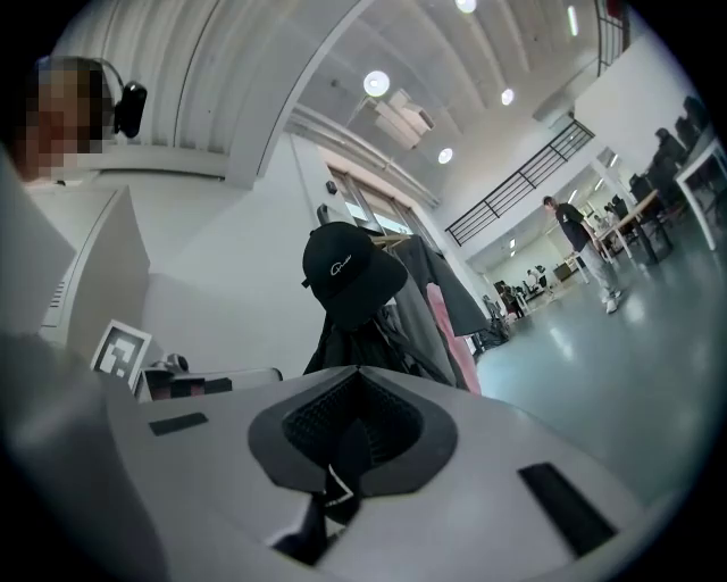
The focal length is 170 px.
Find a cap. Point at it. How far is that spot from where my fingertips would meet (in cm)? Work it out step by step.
Where the fingertips would meet: at (349, 366), depth ≈ 10.7 cm
Cap: at (352, 275), depth ≈ 29.7 cm
Forward = object depth - fingertip depth = 29.7 - 10.7 = 19.0 cm
Right of the fingertips ≈ -0.6 cm
Down from the fingertips ≈ -7.0 cm
Total distance = √(forward² + right² + down²) = √(19.0² + (-0.6)² + (-7.0)²) = 20.3 cm
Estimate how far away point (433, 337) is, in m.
0.474
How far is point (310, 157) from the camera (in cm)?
208.6
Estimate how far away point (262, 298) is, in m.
0.806
